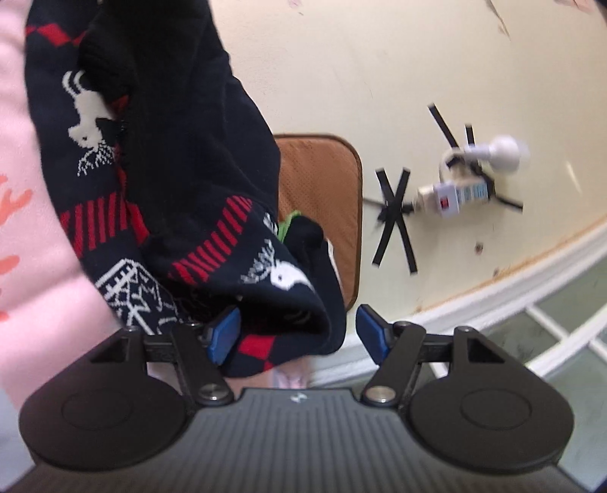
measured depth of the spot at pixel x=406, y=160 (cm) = 44.6
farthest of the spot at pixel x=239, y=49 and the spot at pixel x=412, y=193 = spot at pixel x=412, y=193
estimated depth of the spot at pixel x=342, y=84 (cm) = 40.7
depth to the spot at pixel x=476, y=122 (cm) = 42.3
